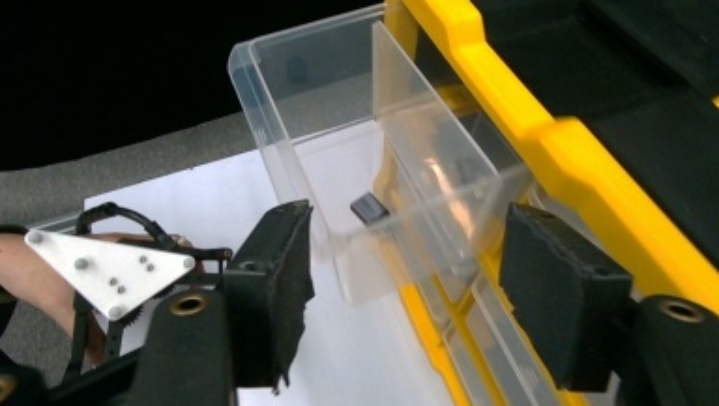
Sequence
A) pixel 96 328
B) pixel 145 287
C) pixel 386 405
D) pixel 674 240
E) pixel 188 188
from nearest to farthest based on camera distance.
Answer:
pixel 674 240
pixel 145 287
pixel 96 328
pixel 386 405
pixel 188 188

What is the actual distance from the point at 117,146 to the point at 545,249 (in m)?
1.176

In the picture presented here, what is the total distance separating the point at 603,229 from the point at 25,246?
38.2 cm

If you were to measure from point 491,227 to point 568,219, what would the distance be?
0.042 meters

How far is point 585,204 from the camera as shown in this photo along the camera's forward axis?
0.130 meters

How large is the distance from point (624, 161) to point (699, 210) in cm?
2.5

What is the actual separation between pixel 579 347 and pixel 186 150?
1154mm

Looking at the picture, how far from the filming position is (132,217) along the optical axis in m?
0.352

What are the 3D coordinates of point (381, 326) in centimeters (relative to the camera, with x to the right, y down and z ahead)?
(2.2, 12.5, 41.3)

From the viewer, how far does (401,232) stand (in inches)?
6.10

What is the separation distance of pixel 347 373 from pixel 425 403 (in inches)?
3.06

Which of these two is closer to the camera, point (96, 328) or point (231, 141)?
point (96, 328)

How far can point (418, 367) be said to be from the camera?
39.1cm

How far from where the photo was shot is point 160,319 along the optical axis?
63 mm

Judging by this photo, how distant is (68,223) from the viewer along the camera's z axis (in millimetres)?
985

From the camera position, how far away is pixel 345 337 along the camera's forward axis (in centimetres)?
40.7

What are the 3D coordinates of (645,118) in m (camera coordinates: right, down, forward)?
(0.100, -0.030, 0.140)

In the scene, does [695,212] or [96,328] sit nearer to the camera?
[695,212]

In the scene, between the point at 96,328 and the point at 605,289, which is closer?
the point at 605,289

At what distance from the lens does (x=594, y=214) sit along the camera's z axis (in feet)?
0.417

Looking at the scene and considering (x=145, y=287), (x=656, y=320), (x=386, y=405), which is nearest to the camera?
(x=656, y=320)

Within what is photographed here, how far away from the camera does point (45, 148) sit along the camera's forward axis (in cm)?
98.3

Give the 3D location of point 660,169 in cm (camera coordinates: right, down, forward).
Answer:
(9.6, -1.1, 12.8)
